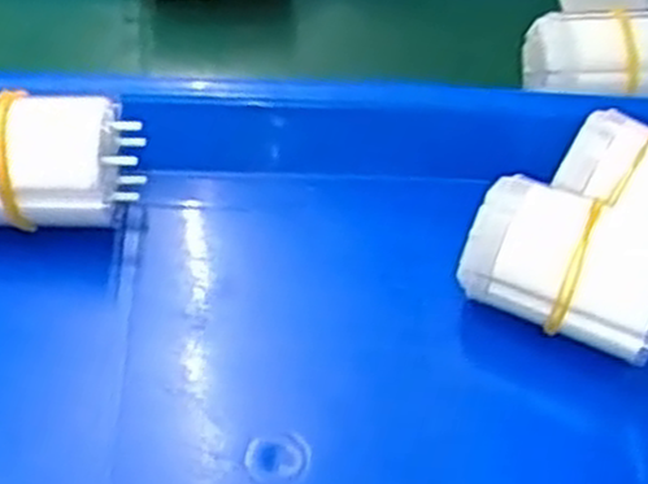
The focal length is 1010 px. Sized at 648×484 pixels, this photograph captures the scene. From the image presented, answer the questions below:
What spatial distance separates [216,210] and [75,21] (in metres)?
0.130

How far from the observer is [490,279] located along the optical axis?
0.939 ft

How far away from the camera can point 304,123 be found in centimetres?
33.1

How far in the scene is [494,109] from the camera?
33.3cm

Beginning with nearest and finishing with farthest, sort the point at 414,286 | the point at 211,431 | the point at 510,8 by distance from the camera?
the point at 211,431, the point at 414,286, the point at 510,8

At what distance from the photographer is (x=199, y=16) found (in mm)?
394

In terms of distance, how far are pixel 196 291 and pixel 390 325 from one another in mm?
60

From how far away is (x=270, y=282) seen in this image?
12.13 inches

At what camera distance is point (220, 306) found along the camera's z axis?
302 mm

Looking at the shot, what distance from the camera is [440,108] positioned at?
0.331m

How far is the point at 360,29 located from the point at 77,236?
163mm

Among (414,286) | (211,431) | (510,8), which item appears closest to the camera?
(211,431)

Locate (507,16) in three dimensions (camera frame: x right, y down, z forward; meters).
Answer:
(0.077, -0.095, 0.427)

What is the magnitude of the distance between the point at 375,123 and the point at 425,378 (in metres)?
0.088

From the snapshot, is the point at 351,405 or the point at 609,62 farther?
the point at 609,62

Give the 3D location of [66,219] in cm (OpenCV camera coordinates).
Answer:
(-7.8, -0.7, 30.6)

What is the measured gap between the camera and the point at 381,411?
0.286 m

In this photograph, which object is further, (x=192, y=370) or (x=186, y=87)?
(x=186, y=87)

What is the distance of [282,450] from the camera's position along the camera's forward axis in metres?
0.274

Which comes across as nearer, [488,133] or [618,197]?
[618,197]

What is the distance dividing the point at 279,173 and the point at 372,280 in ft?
0.169

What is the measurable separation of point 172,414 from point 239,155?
0.095m

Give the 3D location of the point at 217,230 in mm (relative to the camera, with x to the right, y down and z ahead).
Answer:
(-34, -4, 324)
